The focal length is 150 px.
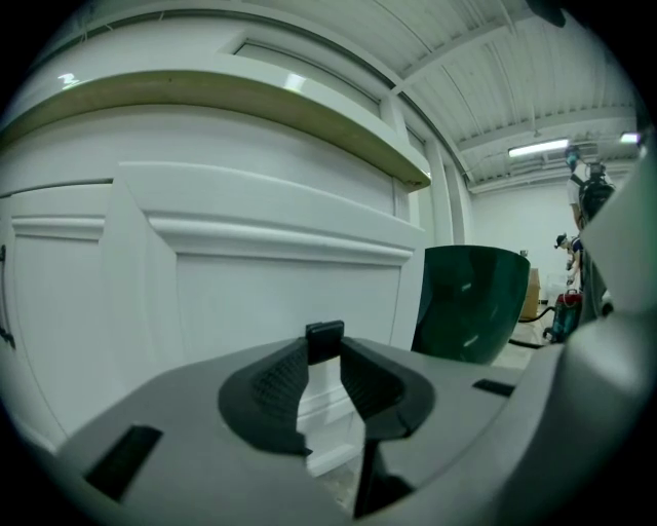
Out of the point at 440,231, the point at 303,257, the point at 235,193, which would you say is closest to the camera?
the point at 235,193

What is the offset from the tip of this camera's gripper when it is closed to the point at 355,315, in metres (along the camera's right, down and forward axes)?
(0.021, -0.002, 0.035)

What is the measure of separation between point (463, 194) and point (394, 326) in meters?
3.447

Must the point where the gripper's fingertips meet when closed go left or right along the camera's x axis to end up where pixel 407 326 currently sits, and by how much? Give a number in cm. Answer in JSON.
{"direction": "right", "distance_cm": 9.8}

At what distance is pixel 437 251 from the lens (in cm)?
52.7

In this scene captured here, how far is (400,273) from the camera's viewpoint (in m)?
0.170

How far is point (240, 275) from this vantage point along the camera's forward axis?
100mm

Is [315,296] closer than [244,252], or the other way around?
[244,252]

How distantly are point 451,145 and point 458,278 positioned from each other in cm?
276.6

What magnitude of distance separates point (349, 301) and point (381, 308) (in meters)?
0.045

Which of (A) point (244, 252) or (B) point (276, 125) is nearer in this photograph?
(A) point (244, 252)

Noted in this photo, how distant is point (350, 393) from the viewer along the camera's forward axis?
3.21 inches

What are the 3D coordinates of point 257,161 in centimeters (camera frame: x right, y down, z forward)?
(-6.2, -9.2, 11.9)

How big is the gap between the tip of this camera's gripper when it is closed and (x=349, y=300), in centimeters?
3.9

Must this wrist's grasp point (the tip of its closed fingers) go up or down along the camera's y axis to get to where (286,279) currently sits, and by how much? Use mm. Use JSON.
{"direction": "up", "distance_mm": 41}

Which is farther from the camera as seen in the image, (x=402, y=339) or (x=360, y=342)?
(x=402, y=339)

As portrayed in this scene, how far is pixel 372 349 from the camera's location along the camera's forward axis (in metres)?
0.082

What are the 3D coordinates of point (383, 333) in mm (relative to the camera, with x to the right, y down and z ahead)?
(65, 80, 163)

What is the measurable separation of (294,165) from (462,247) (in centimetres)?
60.0

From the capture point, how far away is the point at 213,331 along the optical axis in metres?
0.092

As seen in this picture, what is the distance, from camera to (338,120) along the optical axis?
0.448 ft

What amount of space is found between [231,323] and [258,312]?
0.021m

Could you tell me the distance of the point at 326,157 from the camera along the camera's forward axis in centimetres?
15.9

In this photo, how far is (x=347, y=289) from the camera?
139 mm

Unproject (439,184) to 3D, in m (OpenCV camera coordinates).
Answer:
(1.491, -1.038, 1.639)

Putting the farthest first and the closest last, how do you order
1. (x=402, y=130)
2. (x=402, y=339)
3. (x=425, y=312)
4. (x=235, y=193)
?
(x=402, y=130), (x=425, y=312), (x=402, y=339), (x=235, y=193)

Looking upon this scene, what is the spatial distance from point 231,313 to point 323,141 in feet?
0.668
